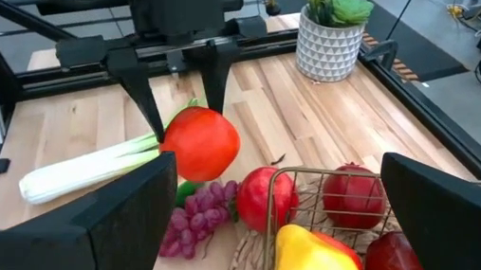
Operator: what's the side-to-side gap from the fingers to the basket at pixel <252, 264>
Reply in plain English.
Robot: Relative to the jaws, the side-to-side position of the basket at pixel <252, 264> is 1.4 cm left.
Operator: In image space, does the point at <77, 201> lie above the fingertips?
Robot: No.
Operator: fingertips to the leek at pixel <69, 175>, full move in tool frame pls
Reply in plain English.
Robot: The fingertips will meet the leek at pixel <69, 175> after a gripper-frame move of 27.4 cm left, 18.3 cm down and 27.7 cm forward.
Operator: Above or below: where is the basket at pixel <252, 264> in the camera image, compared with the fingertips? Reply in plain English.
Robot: In the camera image, the basket at pixel <252, 264> is below the fingertips.
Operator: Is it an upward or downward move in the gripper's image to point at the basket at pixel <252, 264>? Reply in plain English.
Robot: In the gripper's camera frame, the direction toward the basket at pixel <252, 264> is down.
